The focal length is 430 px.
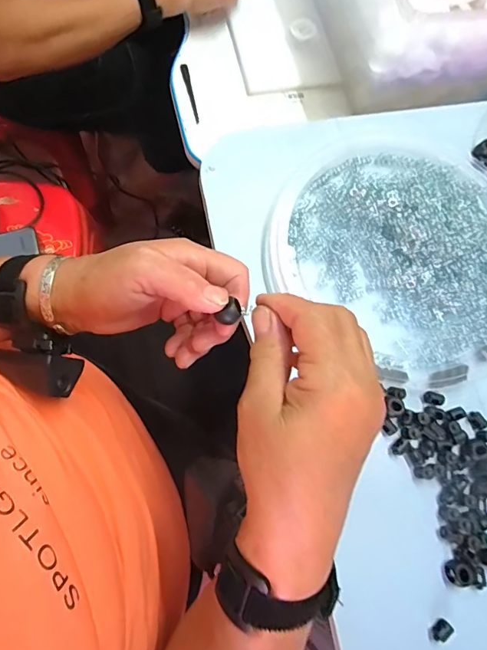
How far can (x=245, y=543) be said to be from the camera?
23.4 cm

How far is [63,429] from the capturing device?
29.4cm

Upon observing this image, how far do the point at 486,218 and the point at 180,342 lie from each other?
0.304 meters

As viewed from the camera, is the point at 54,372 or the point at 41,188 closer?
the point at 54,372

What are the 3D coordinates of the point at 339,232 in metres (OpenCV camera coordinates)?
(0.082, -0.085, 0.403)

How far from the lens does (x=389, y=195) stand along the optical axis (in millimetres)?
408

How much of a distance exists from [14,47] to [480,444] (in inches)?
23.34

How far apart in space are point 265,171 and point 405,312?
0.584ft

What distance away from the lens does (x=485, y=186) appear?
1.445ft

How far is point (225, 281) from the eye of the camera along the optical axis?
27.1 cm

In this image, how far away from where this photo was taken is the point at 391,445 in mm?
375

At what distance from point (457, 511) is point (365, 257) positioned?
0.704 feet

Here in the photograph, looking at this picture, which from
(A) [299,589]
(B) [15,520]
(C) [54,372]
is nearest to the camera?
(B) [15,520]

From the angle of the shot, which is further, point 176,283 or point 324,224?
point 324,224

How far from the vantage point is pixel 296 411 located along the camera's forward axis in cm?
21.7

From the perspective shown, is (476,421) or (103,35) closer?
(476,421)

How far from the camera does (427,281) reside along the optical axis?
1.320 feet

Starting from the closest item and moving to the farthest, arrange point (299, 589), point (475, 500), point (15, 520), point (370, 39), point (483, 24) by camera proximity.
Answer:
point (15, 520) → point (299, 589) → point (475, 500) → point (483, 24) → point (370, 39)

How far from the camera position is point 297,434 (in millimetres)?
214

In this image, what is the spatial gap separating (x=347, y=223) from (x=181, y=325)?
19.0cm

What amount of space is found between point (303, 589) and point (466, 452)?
213 mm

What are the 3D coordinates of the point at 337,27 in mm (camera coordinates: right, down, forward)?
(107, -358, 522)

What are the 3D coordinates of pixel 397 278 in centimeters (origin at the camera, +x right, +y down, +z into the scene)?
(13.0, -4.2, 40.3)
